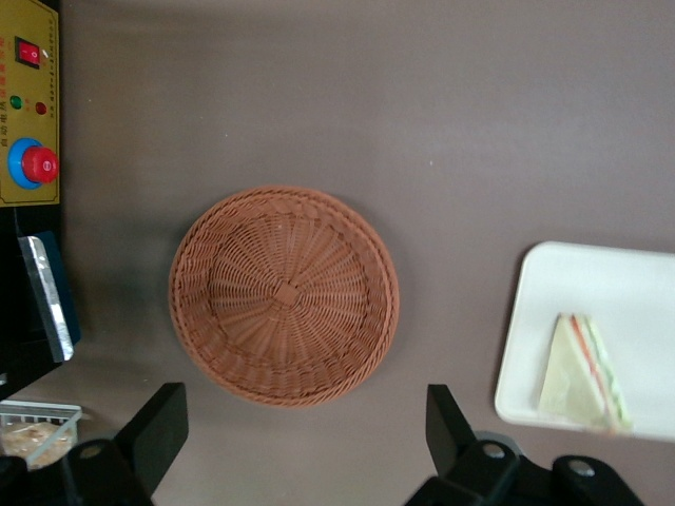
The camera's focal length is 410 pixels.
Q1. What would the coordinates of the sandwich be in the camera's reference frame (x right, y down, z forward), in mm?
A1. 347, 192, 582

